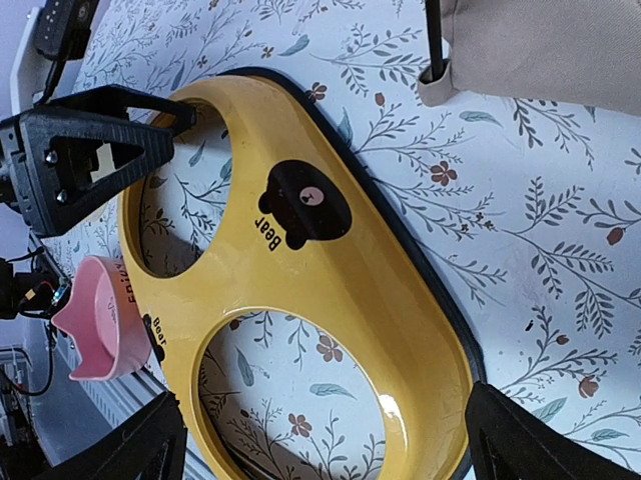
Prompt: displacement to the yellow feeder tray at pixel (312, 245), fingertip origin, gripper axes
Response: 0.5 centimetres to the left, then 1.7 centimetres up, then 8.0 centimetres forward.

Prompt: Robot, how far are your fingertips from the pink fish-print bowl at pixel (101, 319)?
Response: 34.4 centimetres.

